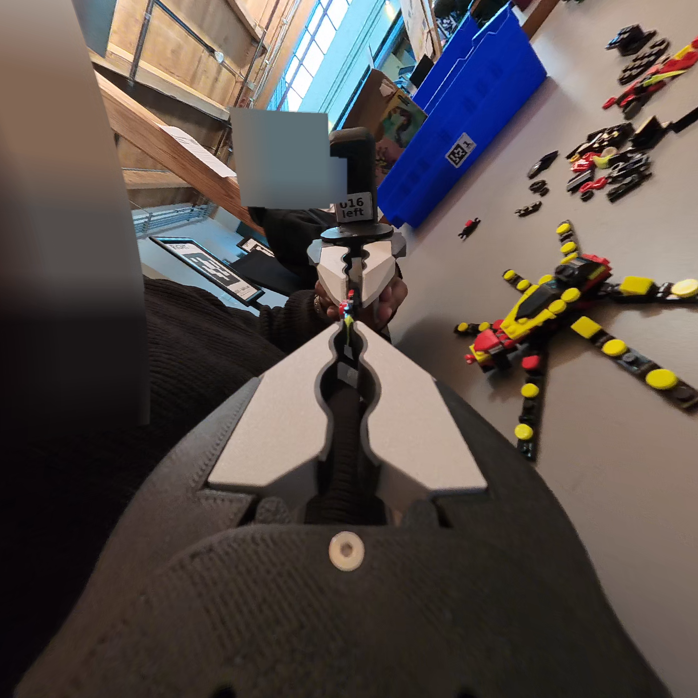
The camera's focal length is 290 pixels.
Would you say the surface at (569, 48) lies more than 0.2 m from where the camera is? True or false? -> True.
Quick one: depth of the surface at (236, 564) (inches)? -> 1.9 in.
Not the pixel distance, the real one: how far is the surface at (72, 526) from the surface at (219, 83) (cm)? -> 603.6 cm.
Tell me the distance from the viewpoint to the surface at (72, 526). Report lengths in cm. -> 16.2 cm.
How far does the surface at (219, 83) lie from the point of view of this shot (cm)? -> 431.2 cm.
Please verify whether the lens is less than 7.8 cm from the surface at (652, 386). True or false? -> False.
